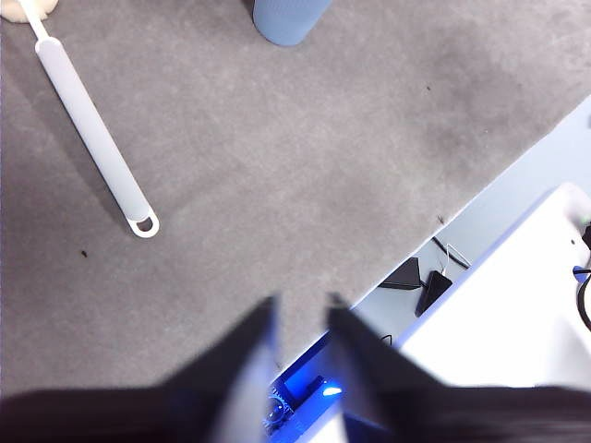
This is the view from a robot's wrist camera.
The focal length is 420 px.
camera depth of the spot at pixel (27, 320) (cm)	26.8
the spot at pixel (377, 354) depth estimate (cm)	9.0
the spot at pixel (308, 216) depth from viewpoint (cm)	36.9
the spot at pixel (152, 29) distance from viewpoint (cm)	37.9
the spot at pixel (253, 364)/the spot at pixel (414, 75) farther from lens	spot at pixel (414, 75)
